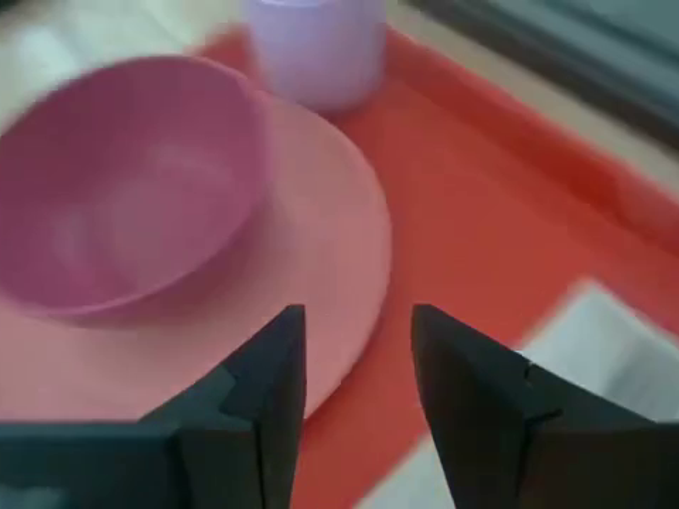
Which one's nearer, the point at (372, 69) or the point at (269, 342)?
point at (269, 342)
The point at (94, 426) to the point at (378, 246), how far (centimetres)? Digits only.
21.5
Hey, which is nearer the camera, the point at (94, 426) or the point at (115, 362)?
point at (94, 426)
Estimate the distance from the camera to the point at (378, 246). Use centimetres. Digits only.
24.4
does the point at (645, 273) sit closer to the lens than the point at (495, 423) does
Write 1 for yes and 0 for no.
0
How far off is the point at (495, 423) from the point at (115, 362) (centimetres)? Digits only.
22.1
